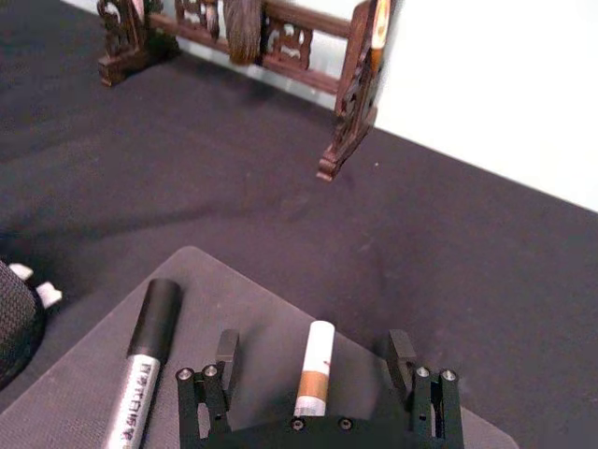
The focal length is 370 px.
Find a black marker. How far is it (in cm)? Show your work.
Position in the image: (154, 329)
Edges: (126, 361), (158, 371)
Size in pixels = √((158 - 126)² + (371 - 361)²) = 34 px
Physical size ≈ 1.7 cm
Distance from the camera = focal length × physical size / size in pixels = 370 × 1.7 / 34 = 18.5 cm
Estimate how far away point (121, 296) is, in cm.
22.7
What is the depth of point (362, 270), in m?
0.252
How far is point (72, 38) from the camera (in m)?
0.433
